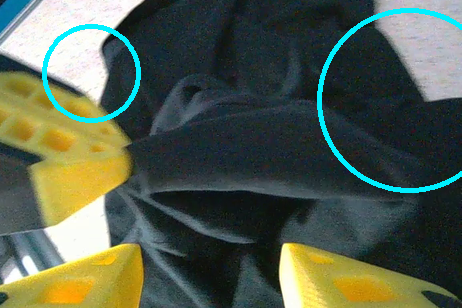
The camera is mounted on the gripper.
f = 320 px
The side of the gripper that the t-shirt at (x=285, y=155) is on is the right.
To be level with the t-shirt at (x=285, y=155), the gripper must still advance 0.033 m.
